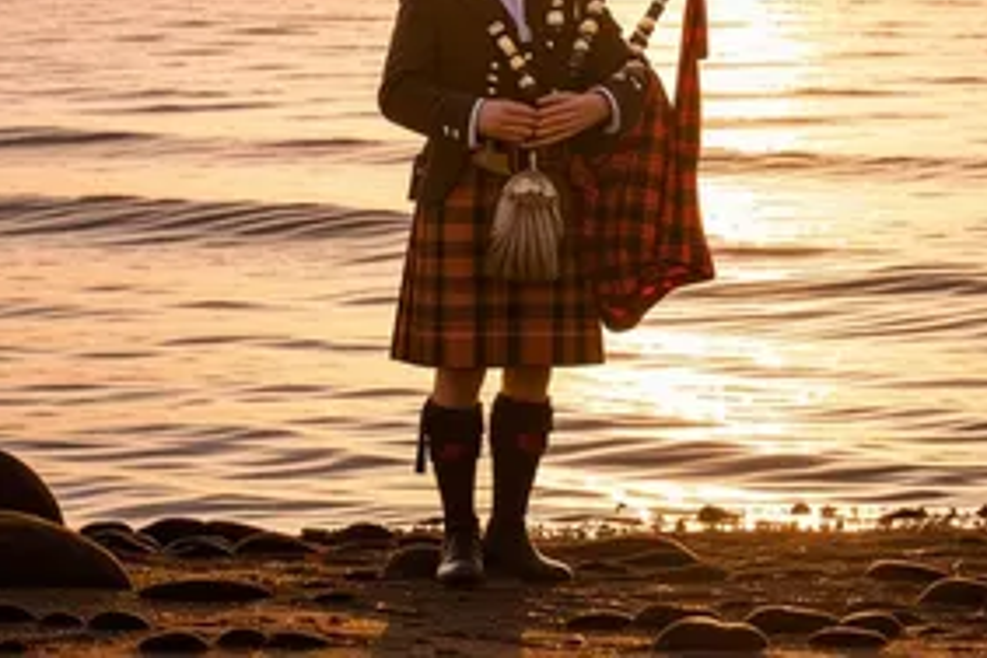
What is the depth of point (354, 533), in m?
12.06
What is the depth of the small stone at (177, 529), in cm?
1219.5
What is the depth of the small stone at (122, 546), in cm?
1165.6
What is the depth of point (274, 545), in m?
11.65
